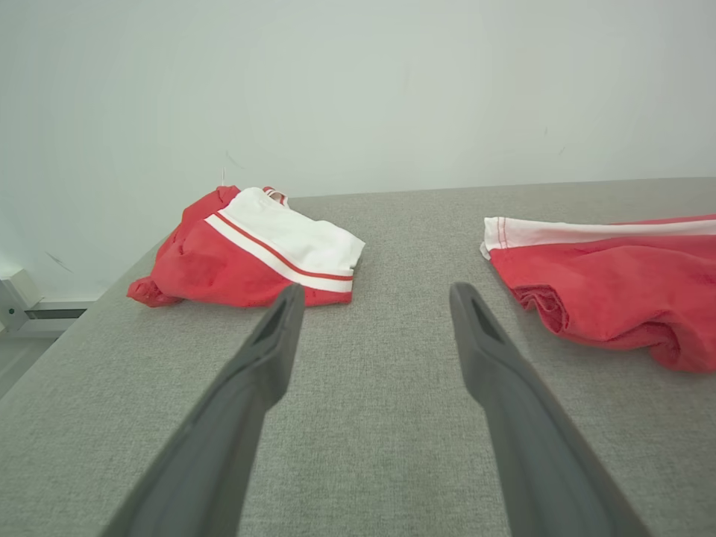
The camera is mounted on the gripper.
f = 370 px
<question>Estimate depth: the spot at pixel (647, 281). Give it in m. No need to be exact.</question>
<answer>Close to 0.21 m.</answer>
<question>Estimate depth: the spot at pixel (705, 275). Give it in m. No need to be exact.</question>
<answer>Close to 0.22 m.</answer>
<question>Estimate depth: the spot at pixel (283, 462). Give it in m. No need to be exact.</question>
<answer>Close to 0.20 m.</answer>
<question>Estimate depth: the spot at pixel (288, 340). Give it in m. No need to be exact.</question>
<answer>Close to 0.09 m.</answer>
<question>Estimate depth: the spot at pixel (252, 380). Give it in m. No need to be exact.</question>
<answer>Close to 0.08 m.</answer>
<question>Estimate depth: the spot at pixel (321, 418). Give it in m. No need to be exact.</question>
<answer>Close to 0.21 m.</answer>
